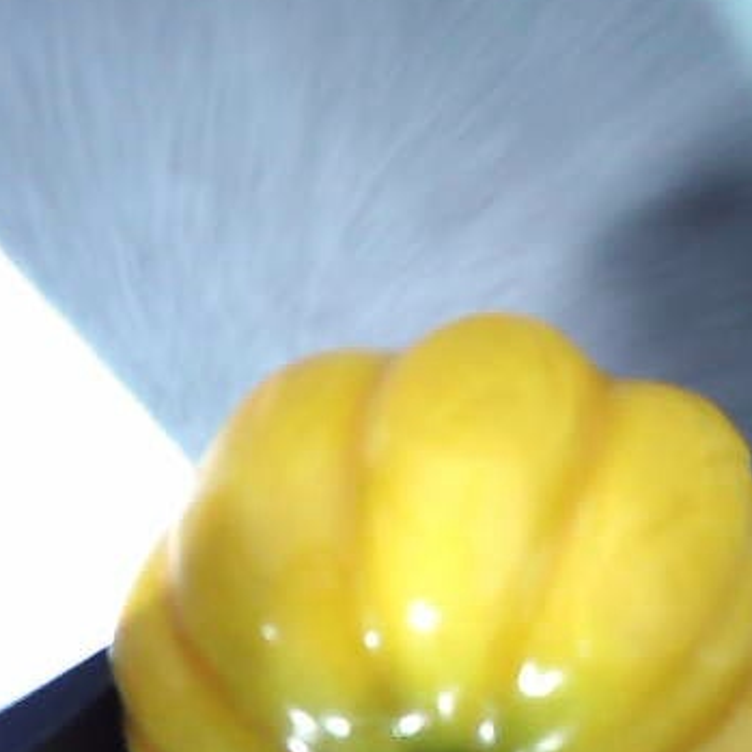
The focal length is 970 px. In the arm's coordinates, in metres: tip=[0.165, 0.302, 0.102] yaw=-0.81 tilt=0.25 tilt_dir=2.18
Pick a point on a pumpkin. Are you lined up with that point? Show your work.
Pumpkin: pixel (483, 613)
Going straight down, the gripper lands at: (483, 646)
Error right in the picture: about 0.008 m
Error up in the picture: about 0.028 m
Picture right, in the arm's axes = (cos(yaw), sin(yaw)) = (cos(-0.81), sin(-0.81)) = (0.689, -0.724)
Picture up, in the arm's axes = (-sin(yaw), cos(yaw)) = (0.724, 0.689)
Move = error right * picture right + error up * picture up = 0.008 * (0.689, -0.724) + 0.028 * (0.724, 0.689) = (0.026, 0.013) m
Target = tip + move = (0.165, 0.302) + (0.026, 0.013) = (0.191, 0.315) m
Length of the move = sqrt(0.026^2 + 0.013^2) = 0.029 m
Lined up (within 0.02 m)? 0.029 >= 0.02, so no
